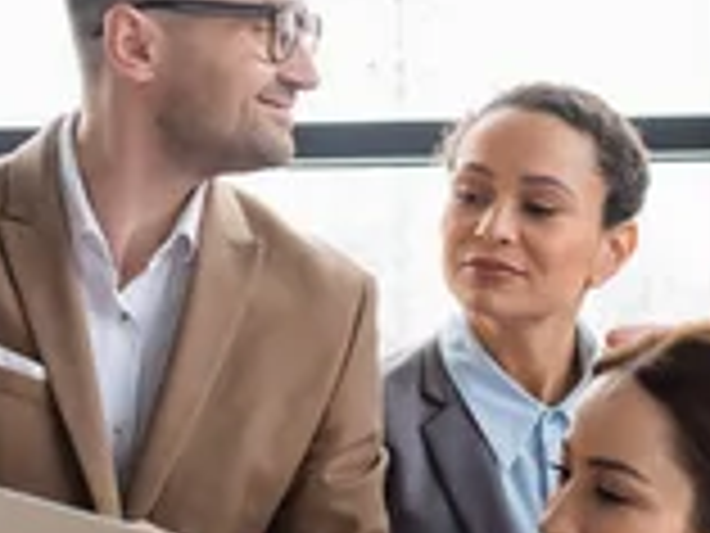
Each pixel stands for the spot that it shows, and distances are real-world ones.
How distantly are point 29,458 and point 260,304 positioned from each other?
0.84 feet

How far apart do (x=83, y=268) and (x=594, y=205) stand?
0.50 m

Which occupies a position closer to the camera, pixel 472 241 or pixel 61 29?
pixel 472 241

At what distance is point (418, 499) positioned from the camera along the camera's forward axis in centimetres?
243

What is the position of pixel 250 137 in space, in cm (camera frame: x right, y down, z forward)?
(-10, -12, 232)

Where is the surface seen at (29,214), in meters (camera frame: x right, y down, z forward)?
(-0.30, -0.05, 2.30)

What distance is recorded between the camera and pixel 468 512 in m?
2.40

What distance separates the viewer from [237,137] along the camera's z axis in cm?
231

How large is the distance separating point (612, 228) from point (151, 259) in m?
0.47

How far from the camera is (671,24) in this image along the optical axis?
3.41 m

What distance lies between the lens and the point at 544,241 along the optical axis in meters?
2.40

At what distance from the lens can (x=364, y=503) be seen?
2.30 meters

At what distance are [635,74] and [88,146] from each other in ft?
3.99

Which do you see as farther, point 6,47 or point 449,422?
point 6,47

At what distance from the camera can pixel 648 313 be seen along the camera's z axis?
340cm

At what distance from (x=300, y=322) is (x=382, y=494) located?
18 cm

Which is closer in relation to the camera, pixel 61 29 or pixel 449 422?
pixel 449 422

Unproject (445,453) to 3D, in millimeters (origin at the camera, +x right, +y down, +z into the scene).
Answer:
(87, 181, 2426)

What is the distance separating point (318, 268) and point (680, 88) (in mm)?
1173

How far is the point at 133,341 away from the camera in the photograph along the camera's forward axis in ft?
7.59

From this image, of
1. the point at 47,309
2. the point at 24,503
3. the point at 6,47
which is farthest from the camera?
the point at 6,47

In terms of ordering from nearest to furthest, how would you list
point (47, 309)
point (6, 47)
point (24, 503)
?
1. point (24, 503)
2. point (47, 309)
3. point (6, 47)

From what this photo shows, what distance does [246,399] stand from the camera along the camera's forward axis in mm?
2259
